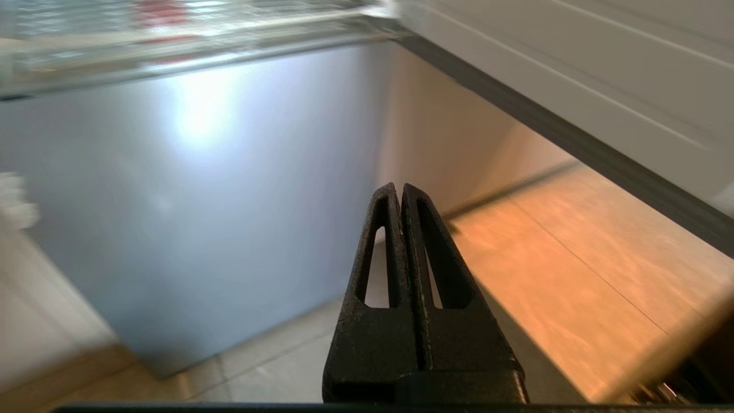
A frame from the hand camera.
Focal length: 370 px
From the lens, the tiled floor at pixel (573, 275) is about 50.2 inches away.
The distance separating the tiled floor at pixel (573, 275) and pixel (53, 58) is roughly 57.2 inches.
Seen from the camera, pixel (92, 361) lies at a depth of 34.8 inches.
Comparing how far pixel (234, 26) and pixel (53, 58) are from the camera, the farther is pixel (234, 26).
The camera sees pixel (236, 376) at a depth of 37.8 inches.
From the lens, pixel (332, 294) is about 42.9 inches away.
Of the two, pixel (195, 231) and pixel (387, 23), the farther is pixel (195, 231).
